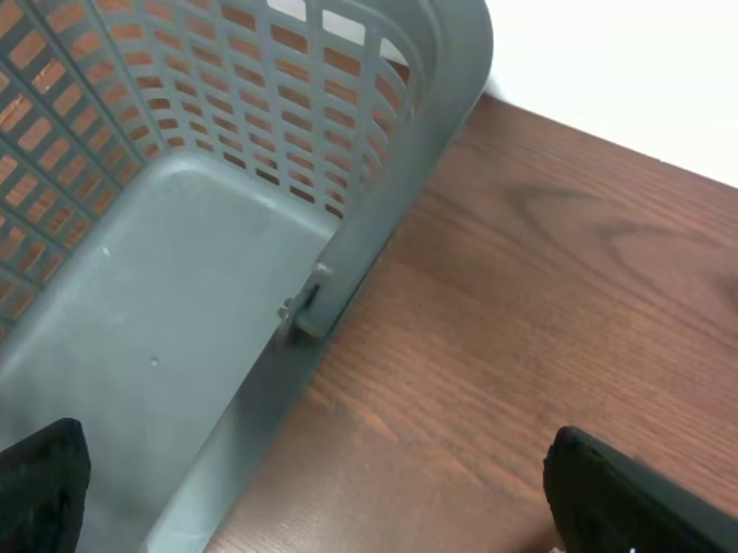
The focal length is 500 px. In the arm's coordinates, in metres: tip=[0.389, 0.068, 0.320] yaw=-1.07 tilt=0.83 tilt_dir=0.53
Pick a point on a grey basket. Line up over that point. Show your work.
Grey basket: at (182, 148)
Where the gripper would land: (333, 466)
Gap right in the picture ≈ -0.138 m
Gap up in the picture ≈ 0.273 m
Picture right, in the arm's axes = (cos(yaw), sin(yaw)) = (cos(-1.07), sin(-1.07)) = (0.480, -0.877)
Picture up, in the arm's axes = (-sin(yaw), cos(yaw)) = (0.877, 0.480)
Move = gap right × picture right + gap up × picture up = -0.138 × (0.480, -0.877) + 0.273 × (0.877, 0.480) = (0.173, 0.252) m
New position = tip + move = (0.389, 0.068) + (0.173, 0.252) = (0.562, 0.320) m
Distance to move = √(0.173² + 0.252²) = 0.306 m
Lined up to begin with (within 0.02 m)? 0.306 ≥ 0.02, so no
